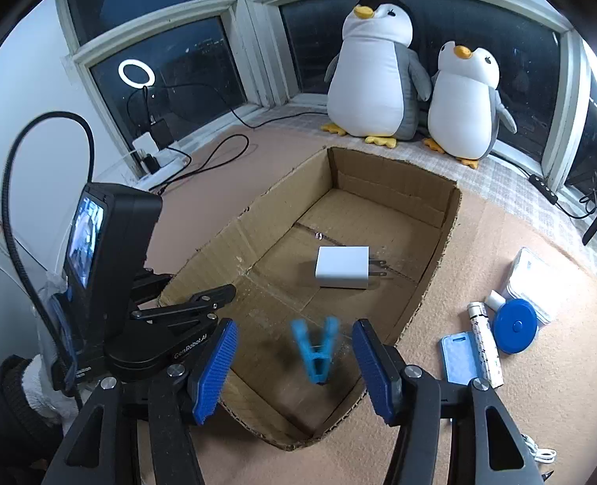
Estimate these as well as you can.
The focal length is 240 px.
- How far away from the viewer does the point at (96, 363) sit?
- 8.1cm or so.
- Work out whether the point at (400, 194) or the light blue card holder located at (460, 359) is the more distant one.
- the point at (400, 194)
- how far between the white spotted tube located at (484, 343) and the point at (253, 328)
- Around 20.8cm.
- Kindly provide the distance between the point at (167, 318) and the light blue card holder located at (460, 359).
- Somewhere around 23.1cm.
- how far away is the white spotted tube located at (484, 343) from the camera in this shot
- It's roughly 14.7cm from the lens.
